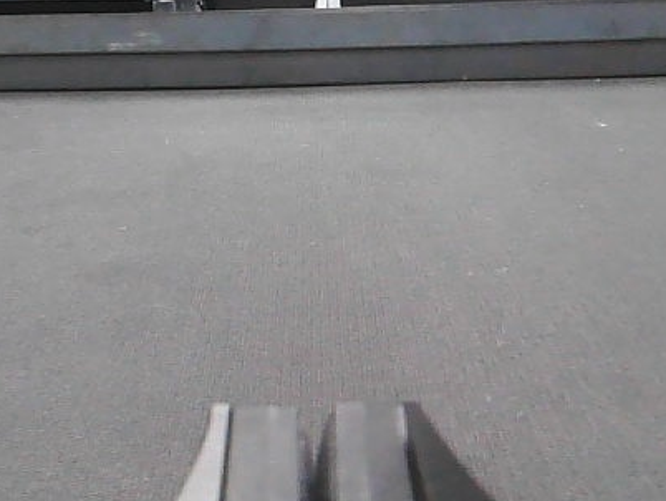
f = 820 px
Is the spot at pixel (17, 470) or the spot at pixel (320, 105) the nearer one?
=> spot at pixel (17, 470)
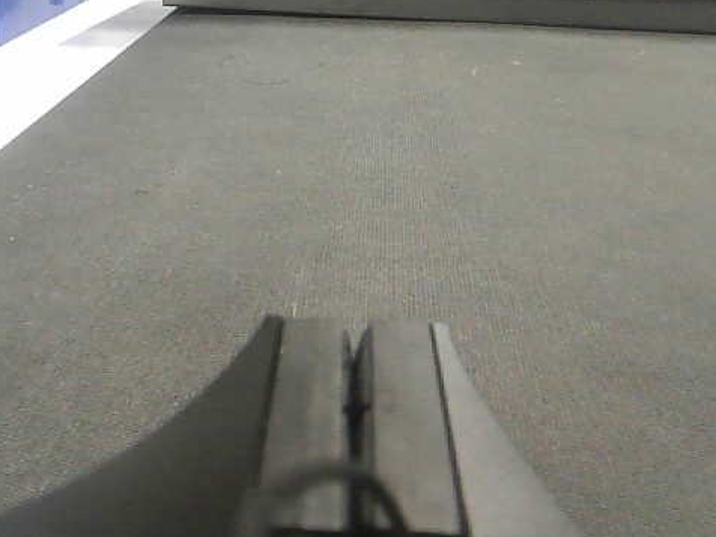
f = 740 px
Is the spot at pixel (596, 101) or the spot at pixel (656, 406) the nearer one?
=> spot at pixel (656, 406)
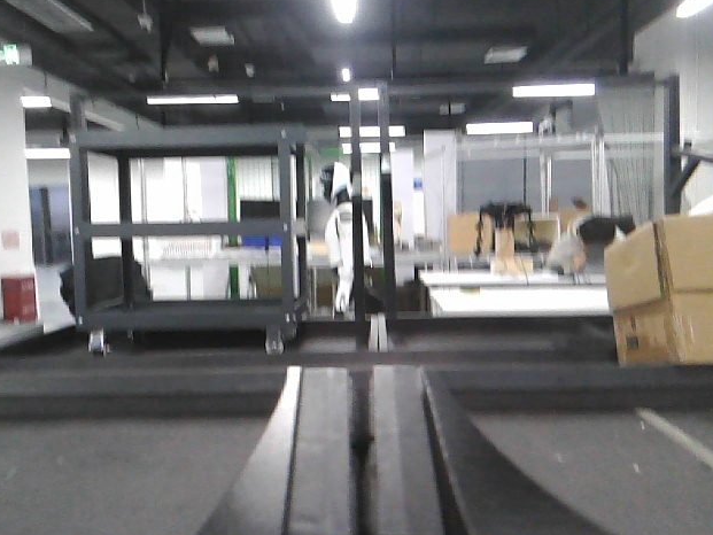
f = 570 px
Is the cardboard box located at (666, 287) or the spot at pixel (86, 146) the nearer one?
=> cardboard box located at (666, 287)
